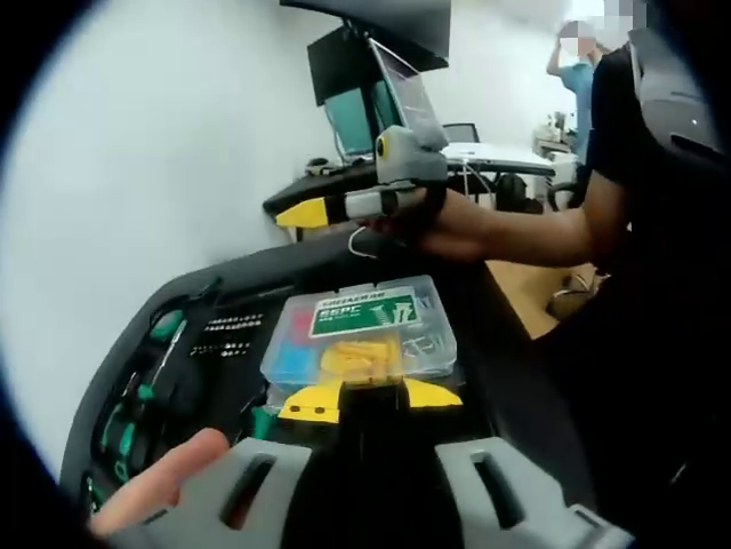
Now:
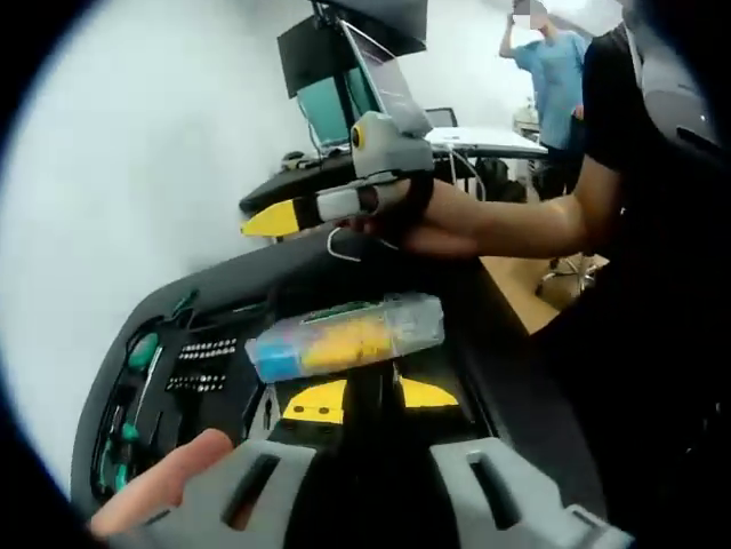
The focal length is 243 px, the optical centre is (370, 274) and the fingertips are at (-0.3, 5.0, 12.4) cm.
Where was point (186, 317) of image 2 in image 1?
[213, 296]
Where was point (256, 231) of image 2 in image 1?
[289, 222]
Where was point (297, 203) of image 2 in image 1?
[327, 200]
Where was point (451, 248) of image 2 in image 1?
[460, 251]
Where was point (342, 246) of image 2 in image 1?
[361, 245]
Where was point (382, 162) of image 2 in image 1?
[402, 172]
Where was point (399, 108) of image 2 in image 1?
[420, 123]
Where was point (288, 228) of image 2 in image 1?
[318, 221]
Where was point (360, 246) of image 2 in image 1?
[378, 245]
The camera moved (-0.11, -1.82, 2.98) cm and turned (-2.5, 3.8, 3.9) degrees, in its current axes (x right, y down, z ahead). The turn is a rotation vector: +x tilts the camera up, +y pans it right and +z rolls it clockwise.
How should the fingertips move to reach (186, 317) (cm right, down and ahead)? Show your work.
Same point in image 1: (213, 296)
Lens distortion: too large to triangulate
Estimated depth ≈ 21.7 cm
Right of the camera ≈ -21.2 cm
Down from the camera ≈ 4.9 cm
Offset = (right, down, depth) - fingertips = (-21.2, 4.9, 21.7) - (-0.3, 5.0, 12.4) = (-20.9, -0.1, 9.3) cm
If I closed now, would that point be between the fingertips? no
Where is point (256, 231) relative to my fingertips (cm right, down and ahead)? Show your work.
Same point in image 1: (289, 222)
Lens distortion: small
Without the rotation = (289, 222) rotated by (2.5, -3.8, -3.9) degrees = (266, 216)
Parallax in y = 216 - 231 = -15 px
Pixels from centre = 216 - 274 = -58 px
Depth = (focal length × move down - pixels from centre × move ahead) / parallax = (243 × (-1.82) - (-58) × 2.98) / (-15) = (-442.26 - (-172.84)) / (-15) = -269.42 / (-15) = 18.0 cm
Right of the camera ≈ -9.4 cm
Down from the camera ≈ -3.5 cm
Offset = (right, down, depth) - fingertips = (-9.4, -3.5, 18.0) - (-0.3, 5.0, 12.4) = (-9.1, -8.5, 5.6) cm
If I closed now, would that point be between the fingertips? no
